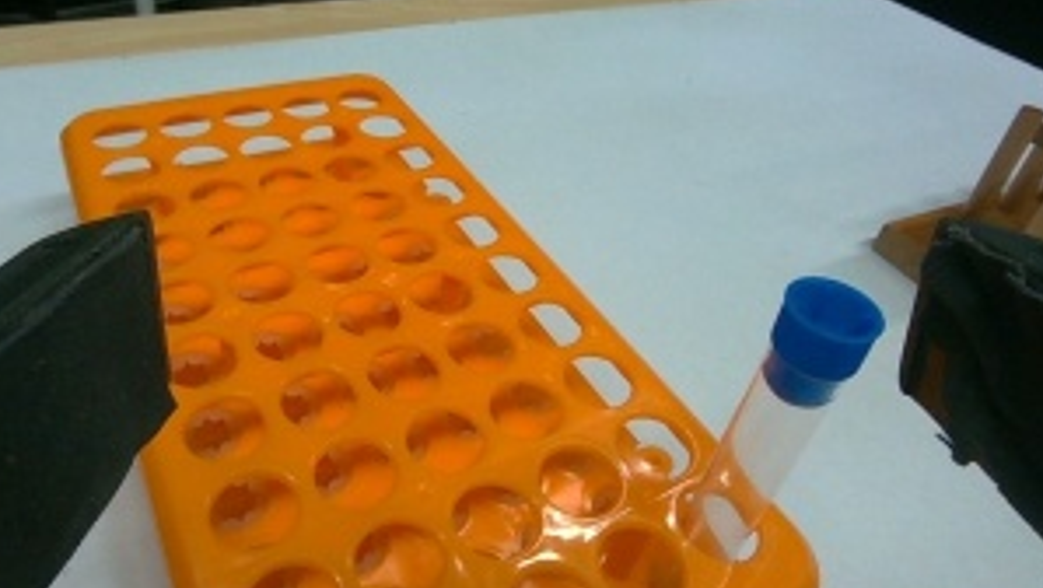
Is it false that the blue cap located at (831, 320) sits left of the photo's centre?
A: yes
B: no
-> A
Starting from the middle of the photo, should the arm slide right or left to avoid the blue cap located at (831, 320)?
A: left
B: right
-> A
